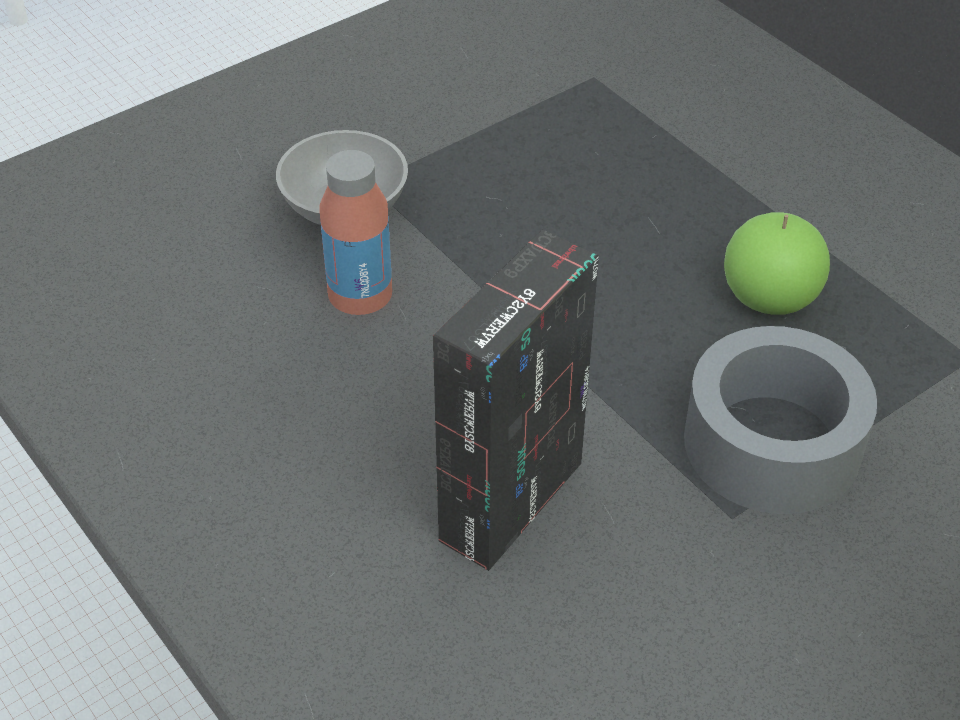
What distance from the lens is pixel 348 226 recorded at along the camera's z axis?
92.7 centimetres

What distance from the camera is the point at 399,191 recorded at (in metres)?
1.02

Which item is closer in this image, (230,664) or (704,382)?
(230,664)

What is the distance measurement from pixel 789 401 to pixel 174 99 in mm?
531

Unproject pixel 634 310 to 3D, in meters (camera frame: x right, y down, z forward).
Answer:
(0.103, -0.033, 0.987)

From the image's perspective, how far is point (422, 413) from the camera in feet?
3.03

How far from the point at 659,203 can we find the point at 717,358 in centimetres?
20.3

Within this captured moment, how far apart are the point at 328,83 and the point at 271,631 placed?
19.70 inches

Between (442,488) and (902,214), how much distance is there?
436mm

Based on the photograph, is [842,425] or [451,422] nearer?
[451,422]

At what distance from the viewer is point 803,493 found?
0.86 m

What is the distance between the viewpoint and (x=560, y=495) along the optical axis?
88.1cm

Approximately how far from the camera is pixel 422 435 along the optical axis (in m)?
0.91

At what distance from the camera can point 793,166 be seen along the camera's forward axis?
109.0 centimetres

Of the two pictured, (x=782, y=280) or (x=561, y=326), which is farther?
(x=782, y=280)

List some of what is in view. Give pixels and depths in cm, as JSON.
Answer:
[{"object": "box", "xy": [512, 396], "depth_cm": 75.7}]

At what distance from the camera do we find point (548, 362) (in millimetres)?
778

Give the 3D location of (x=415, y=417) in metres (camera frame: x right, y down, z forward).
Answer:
(-0.040, 0.036, 0.922)
